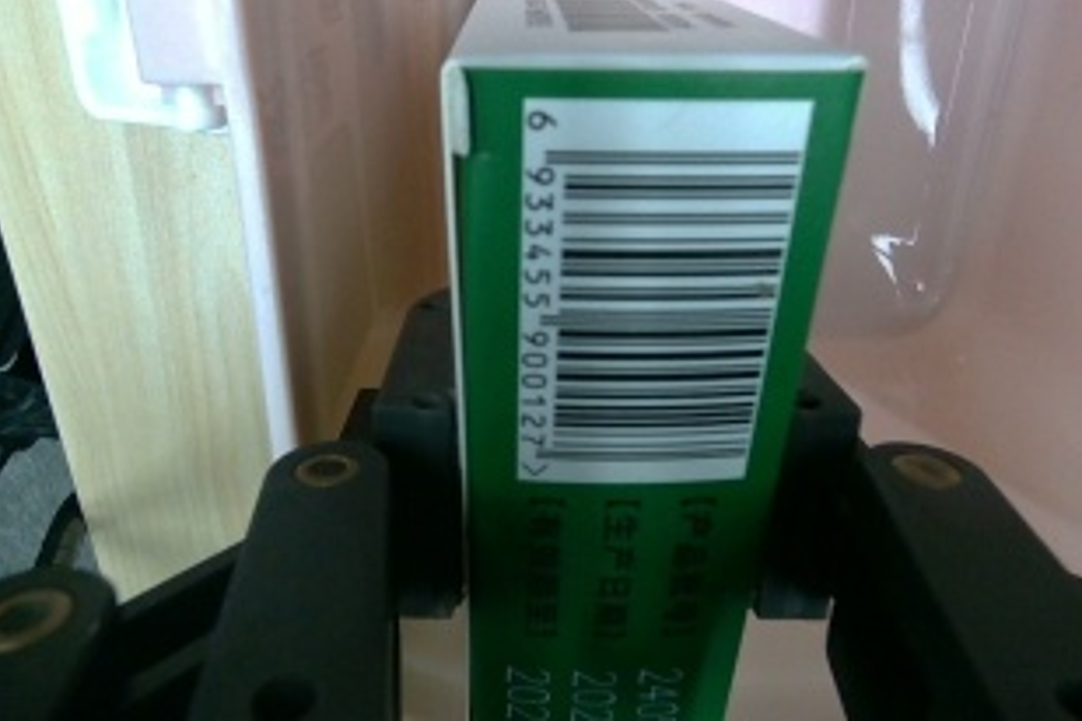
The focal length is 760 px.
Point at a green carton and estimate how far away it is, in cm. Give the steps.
Position in the image: (632, 316)
Endpoints: (461, 325), (793, 393)
Apparent size = sqrt((793 - 461)**2 + (393 - 325)**2) = 339 px
True size ~ 3.0 cm
Depth = focal length * true size / apparent size = 760 * 3.0 / 339 = 6.7 cm
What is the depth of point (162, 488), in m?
0.247
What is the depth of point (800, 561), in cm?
7.9
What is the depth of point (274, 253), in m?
0.081
